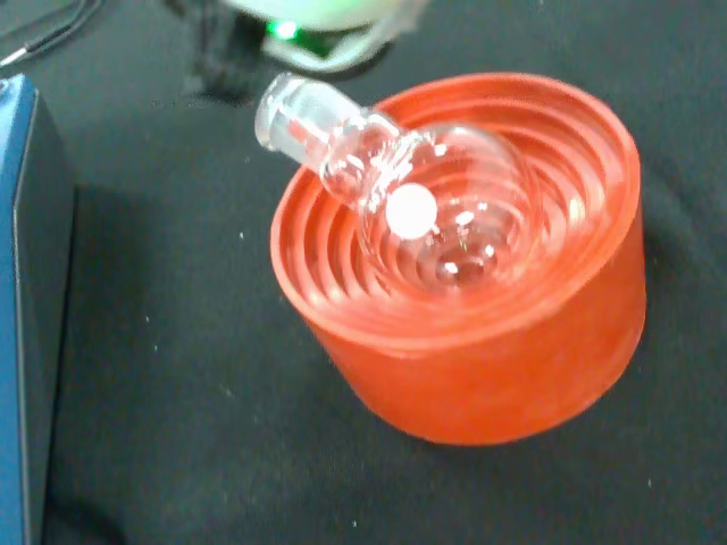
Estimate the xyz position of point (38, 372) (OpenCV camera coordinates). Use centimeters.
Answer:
(-10.6, 3.2, 22.6)

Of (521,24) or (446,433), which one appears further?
(521,24)

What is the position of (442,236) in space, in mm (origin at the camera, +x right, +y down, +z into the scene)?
(19, -9, 170)

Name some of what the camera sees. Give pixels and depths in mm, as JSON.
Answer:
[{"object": "red stand", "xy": [477, 342], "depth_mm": 149}]

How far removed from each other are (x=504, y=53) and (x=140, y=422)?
0.204 meters

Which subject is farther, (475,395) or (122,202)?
(122,202)

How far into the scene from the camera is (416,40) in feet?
1.052

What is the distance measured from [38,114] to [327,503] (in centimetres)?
20.9

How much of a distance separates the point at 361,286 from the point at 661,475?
0.086m

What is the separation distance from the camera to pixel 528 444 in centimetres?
18.2

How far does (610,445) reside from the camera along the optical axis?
0.175 meters

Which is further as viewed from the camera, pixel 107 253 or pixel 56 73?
pixel 56 73

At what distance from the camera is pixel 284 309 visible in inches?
9.48

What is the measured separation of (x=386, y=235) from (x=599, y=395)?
0.070 metres

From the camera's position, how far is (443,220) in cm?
17.0

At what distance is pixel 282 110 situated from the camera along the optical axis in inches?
7.55

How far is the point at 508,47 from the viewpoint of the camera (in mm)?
295

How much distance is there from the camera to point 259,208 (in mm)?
280
